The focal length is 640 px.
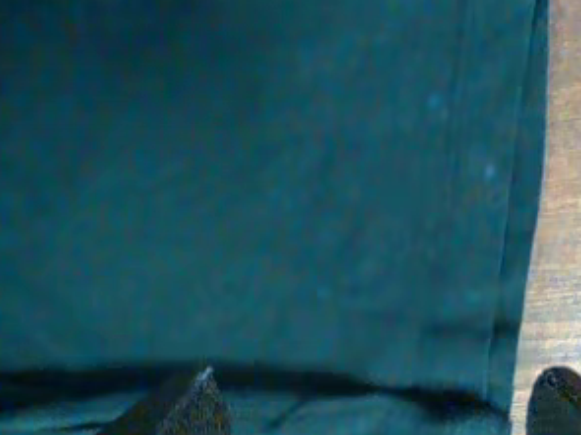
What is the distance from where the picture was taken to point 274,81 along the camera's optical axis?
0.819ft

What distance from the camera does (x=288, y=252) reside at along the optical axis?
0.252 m

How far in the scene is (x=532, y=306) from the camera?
0.221 metres

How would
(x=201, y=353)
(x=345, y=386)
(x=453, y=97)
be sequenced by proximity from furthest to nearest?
(x=201, y=353) → (x=345, y=386) → (x=453, y=97)

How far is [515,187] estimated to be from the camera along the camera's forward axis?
0.221m

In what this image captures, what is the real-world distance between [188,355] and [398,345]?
89 millimetres

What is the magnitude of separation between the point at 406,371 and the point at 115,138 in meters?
0.151

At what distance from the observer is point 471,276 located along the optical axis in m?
0.228

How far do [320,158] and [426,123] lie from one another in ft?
0.139

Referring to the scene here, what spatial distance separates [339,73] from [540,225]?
0.303 ft

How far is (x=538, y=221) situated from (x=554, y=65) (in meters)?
0.054

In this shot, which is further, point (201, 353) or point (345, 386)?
point (201, 353)

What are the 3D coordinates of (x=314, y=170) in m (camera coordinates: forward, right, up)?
(0.246, 0.010, 0.018)

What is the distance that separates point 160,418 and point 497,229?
0.170 meters

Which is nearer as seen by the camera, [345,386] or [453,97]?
[453,97]

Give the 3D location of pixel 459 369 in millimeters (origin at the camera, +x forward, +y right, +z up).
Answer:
(231, 64, -57)

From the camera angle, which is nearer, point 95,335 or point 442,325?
point 442,325

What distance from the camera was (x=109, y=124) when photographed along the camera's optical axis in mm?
275

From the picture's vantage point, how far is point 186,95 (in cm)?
26.3

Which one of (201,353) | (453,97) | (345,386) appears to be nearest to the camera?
(453,97)

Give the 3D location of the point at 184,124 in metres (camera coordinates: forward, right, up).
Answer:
(0.264, -0.041, 0.036)

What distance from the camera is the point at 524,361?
22.3 cm

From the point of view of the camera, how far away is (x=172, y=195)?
26.8 centimetres
